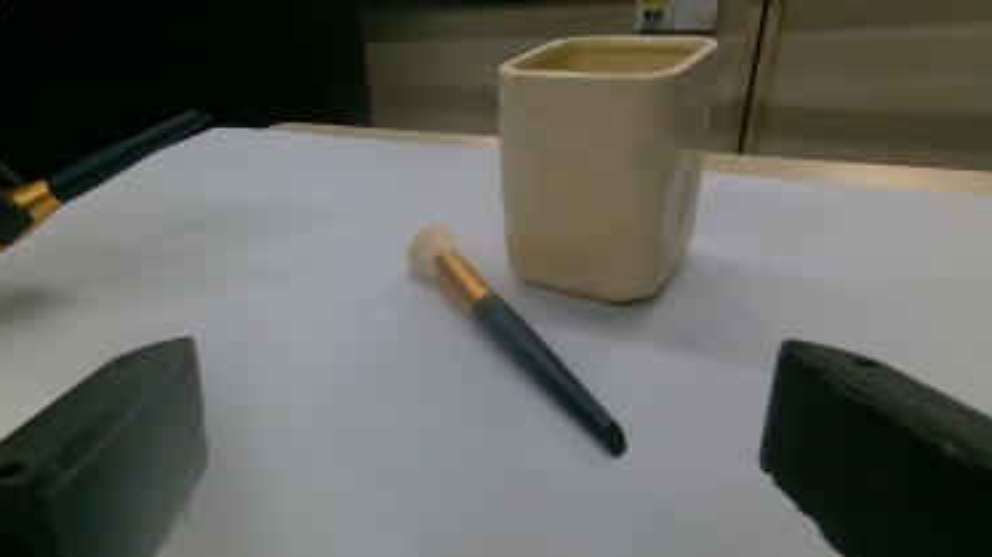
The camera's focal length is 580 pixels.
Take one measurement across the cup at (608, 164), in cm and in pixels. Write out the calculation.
Real size ≈ 13.3 cm
Edges: (608, 38), (608, 299)
Size in pixels = 299 - 38 = 261 px
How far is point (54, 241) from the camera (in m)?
0.444
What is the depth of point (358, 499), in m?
0.205
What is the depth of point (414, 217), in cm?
40.1
